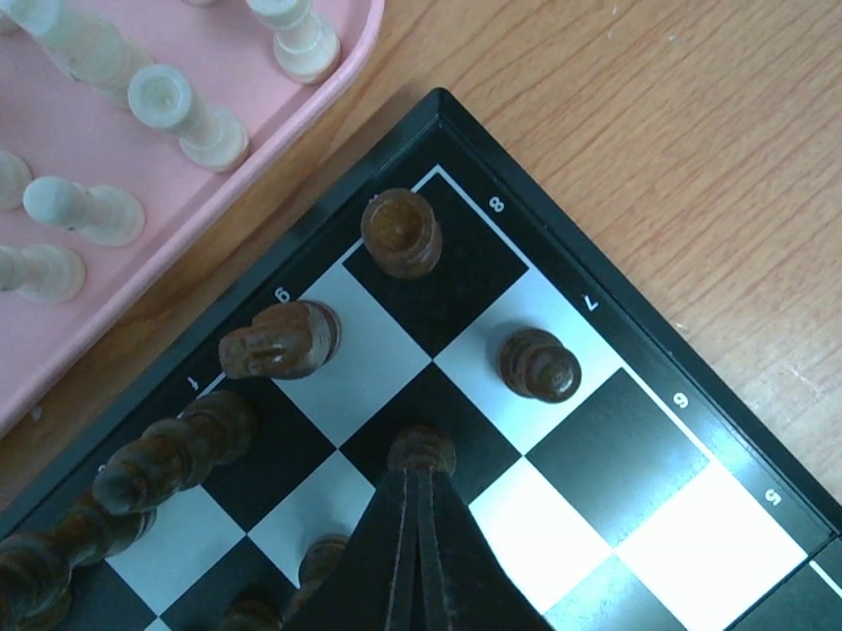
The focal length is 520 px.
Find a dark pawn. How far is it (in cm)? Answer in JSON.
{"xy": [421, 450], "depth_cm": 11.5}
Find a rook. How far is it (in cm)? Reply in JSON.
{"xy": [401, 234], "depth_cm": 9.2}
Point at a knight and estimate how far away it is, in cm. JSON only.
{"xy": [283, 343], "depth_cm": 8.7}
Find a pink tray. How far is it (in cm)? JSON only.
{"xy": [184, 191], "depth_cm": 13.8}
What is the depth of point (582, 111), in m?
0.135
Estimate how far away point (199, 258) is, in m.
0.141
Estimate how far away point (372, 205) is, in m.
0.090
